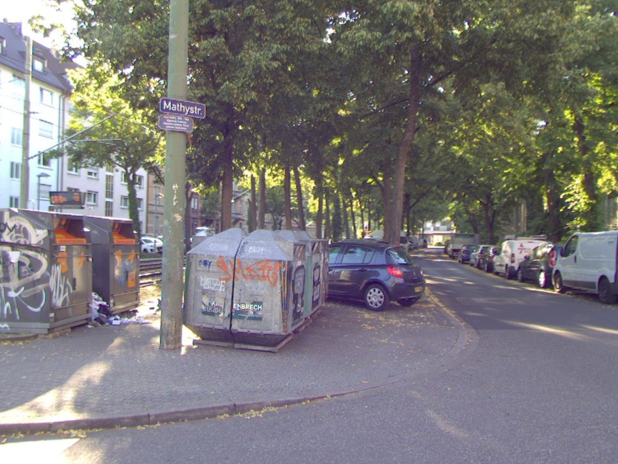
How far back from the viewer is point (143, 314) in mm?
9385

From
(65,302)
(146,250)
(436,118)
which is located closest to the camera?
(65,302)

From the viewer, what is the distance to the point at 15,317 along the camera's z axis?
24.0 ft

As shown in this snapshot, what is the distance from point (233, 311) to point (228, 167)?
837cm

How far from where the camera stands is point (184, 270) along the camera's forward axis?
721 centimetres

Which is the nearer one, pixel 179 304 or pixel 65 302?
pixel 179 304

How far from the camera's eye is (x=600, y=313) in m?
11.8

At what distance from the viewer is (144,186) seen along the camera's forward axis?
64.1 metres

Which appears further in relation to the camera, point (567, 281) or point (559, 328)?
point (567, 281)

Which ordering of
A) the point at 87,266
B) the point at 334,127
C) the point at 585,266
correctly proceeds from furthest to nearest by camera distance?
the point at 334,127 → the point at 585,266 → the point at 87,266

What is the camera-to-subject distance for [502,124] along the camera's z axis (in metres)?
20.2

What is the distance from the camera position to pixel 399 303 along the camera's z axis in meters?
12.8

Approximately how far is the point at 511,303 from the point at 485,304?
0.78 m

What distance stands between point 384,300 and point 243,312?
6.88m

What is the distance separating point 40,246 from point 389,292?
731 cm

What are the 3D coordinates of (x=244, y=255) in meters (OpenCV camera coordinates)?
(-0.89, 0.31, 7.05)

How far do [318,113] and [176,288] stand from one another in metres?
6.86

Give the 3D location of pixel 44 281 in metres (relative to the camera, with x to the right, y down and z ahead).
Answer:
(-3.87, 0.70, 7.37)

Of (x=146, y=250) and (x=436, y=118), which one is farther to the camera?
(x=146, y=250)

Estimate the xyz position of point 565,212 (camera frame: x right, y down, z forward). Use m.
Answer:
(14.50, -1.08, 31.30)

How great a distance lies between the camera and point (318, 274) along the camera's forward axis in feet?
33.6

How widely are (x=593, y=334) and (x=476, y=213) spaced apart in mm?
55891

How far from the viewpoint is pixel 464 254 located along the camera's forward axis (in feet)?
130
